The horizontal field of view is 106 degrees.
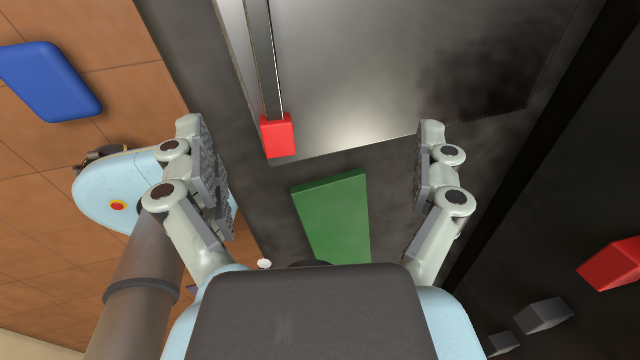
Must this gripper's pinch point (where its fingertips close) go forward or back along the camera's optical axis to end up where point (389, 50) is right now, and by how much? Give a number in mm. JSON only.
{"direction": "forward", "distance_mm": 30}

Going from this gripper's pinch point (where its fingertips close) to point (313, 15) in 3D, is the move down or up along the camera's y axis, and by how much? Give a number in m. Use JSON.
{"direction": "up", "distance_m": 0.078}

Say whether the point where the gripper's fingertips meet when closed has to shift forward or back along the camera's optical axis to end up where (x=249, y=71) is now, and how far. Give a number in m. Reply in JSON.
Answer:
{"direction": "forward", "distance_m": 0.019}

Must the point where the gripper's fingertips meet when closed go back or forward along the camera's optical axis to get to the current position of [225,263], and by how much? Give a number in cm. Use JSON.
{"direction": "back", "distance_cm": 7.4}

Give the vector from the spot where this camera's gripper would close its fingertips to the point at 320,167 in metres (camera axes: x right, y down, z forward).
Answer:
(0.003, 0.012, 0.099)

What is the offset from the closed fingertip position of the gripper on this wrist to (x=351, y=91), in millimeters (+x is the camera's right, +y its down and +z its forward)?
(27, -45, 44)

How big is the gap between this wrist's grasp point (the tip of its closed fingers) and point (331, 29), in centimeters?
7.6

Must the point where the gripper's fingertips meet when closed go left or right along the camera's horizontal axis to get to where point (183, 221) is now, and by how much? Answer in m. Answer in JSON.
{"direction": "left", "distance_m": 0.040}

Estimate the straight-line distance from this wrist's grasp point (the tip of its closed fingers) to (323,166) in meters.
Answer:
0.10

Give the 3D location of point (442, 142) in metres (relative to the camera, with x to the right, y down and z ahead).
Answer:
(0.061, -0.019, 0.120)

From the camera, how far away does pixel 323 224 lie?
0.941 feet

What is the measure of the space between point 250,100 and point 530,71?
0.786ft

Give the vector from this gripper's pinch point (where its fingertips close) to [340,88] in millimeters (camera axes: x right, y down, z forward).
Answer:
(19, -46, 41)

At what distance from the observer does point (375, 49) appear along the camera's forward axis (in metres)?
0.17

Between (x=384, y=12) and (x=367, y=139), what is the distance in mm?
97

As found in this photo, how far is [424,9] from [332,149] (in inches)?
4.72

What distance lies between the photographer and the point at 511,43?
0.19 metres

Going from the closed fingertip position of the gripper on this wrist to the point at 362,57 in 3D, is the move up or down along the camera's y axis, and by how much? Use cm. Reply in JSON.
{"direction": "up", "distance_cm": 6.4}

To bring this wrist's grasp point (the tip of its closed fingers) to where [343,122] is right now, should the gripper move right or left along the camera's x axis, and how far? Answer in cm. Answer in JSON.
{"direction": "right", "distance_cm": 2.3}

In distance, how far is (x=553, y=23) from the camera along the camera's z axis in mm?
186
